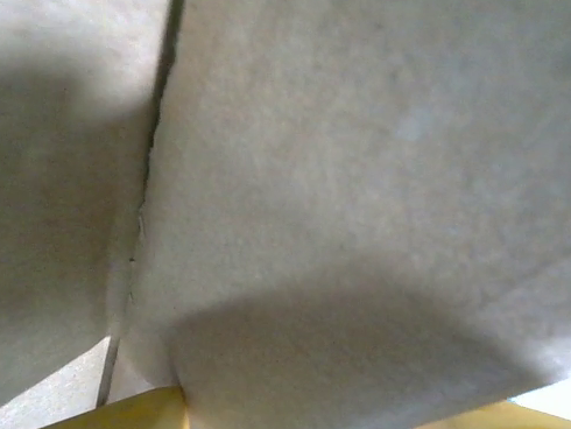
measured depth of the spot at (441, 39):
1.7 in
measured depth of the spot at (56, 136):
2.5 in
the spot at (297, 358) range from camera:
2.7 in
the spot at (22, 61) camera range:
2.1 in
the spot at (223, 393) camera depth:
3.2 in
the spot at (55, 178) z distance from camera:
2.6 in
